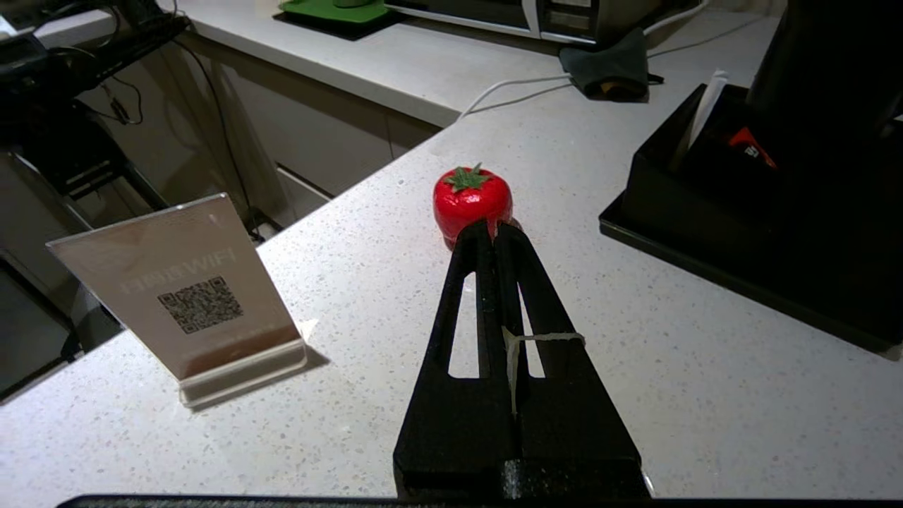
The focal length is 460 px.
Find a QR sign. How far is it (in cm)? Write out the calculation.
Location: (202, 305)
Edges: (171, 315), (233, 295)
Apparent span = √((233 − 171)² + (315 − 295)²) = 65 px
Real span ≈ 4.3 cm
Depth = focal length × real span / apparent span = 460 × 4.3 / 65 = 30.4 cm
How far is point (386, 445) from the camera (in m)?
0.319
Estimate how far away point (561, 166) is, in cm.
53.7
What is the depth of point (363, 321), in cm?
39.8
